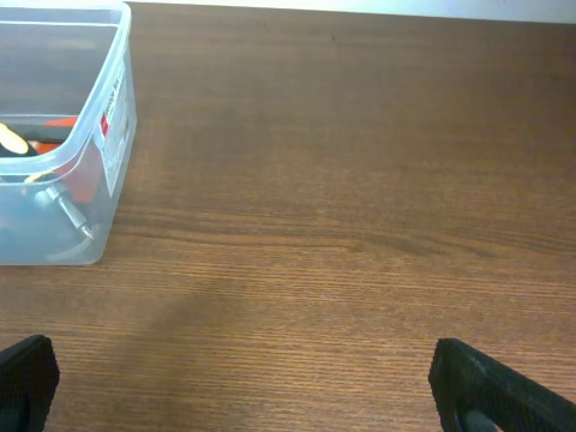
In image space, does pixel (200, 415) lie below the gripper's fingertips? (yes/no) yes
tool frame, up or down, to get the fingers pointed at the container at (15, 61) up
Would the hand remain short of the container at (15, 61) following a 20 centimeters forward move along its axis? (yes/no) yes
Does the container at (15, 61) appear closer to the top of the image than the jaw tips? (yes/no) yes
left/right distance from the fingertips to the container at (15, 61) 7.3 inches to the left
